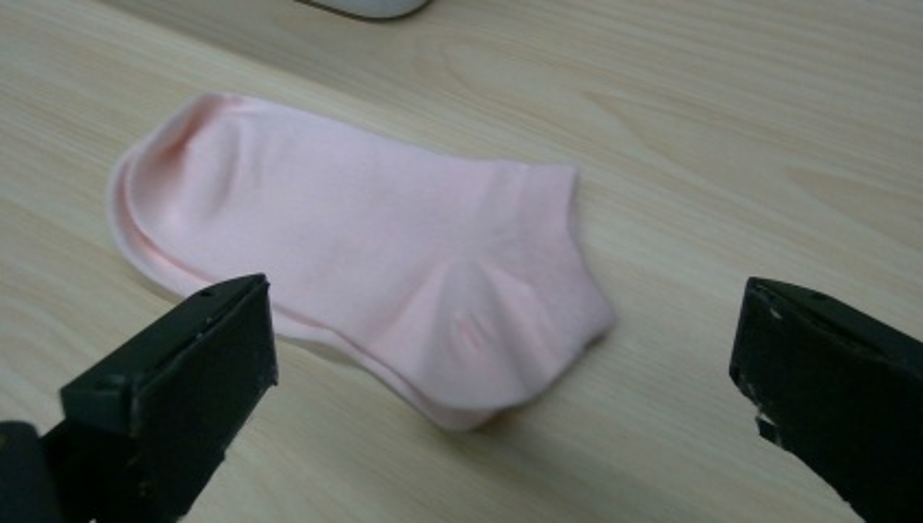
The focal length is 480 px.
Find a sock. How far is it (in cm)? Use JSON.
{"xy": [360, 273], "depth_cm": 17.6}
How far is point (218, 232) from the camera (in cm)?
18.6
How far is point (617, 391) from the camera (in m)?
0.15
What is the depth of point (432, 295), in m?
0.17
